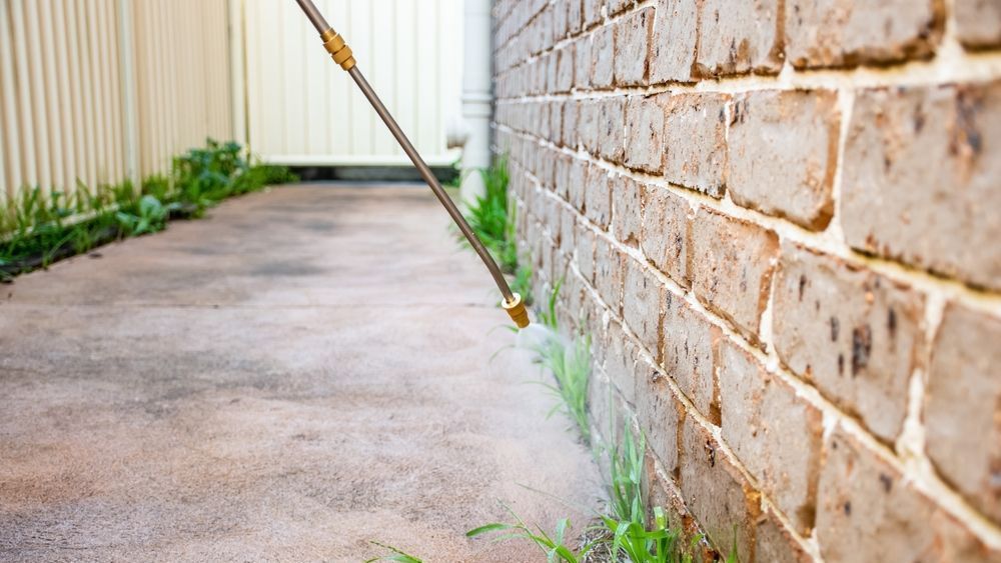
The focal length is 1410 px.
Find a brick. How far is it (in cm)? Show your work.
Position in the image: (848, 334)
Opposite edges: (784, 246), (904, 414)
Span in the image = sqrt((904 - 784)**2 + (414 - 246)**2) = 206 px
True span ~ 13.3 cm
Distance from the camera = focal length * true span / span in the image = 1410 * 13.3 / 206 = 91.0 cm
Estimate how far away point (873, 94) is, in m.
0.872
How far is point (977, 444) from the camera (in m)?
0.766
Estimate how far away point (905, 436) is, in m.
0.840
